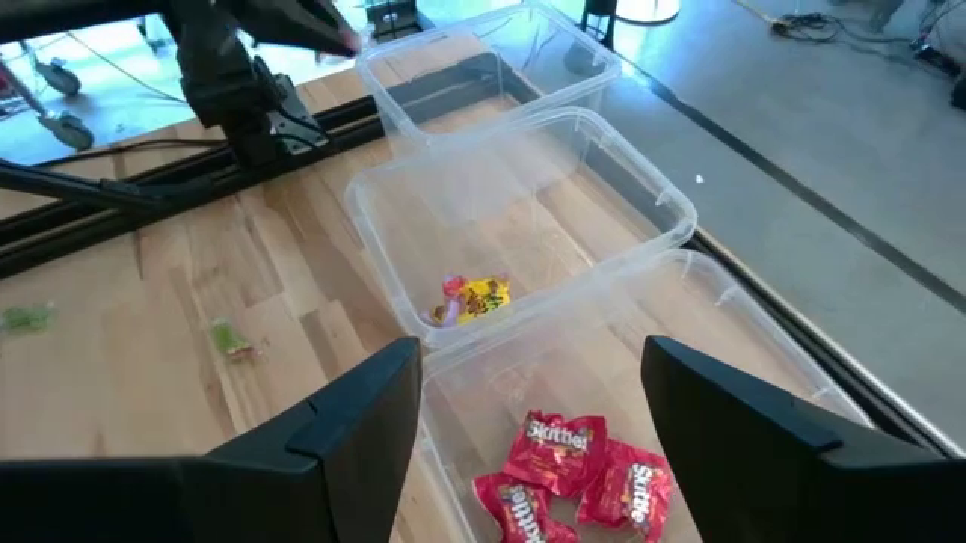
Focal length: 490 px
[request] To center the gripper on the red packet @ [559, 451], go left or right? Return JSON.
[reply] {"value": "right"}
